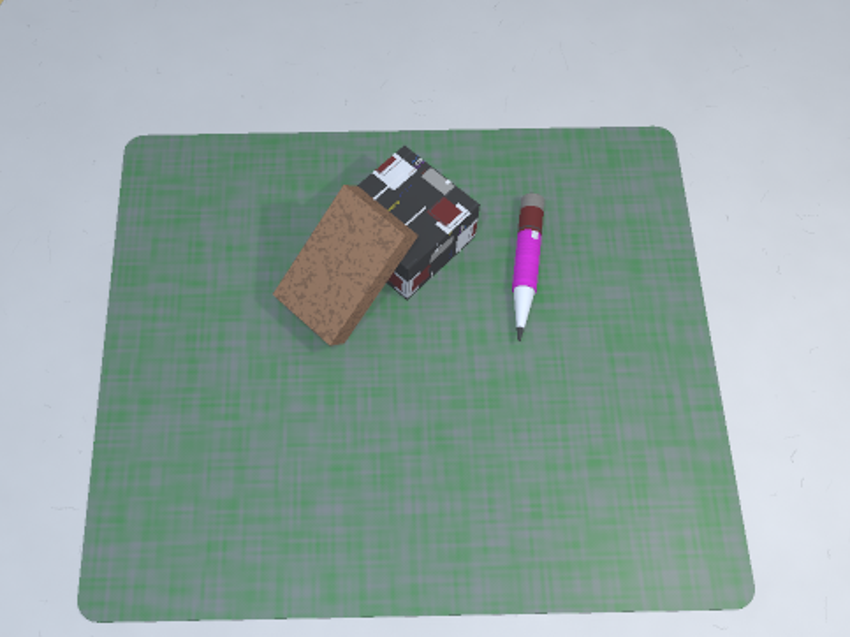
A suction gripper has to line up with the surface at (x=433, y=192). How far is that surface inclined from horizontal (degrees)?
0 degrees
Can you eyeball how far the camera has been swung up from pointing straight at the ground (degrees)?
27 degrees
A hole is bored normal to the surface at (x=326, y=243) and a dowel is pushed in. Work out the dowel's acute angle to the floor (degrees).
51 degrees
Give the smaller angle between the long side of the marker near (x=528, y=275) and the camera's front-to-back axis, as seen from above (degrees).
3 degrees
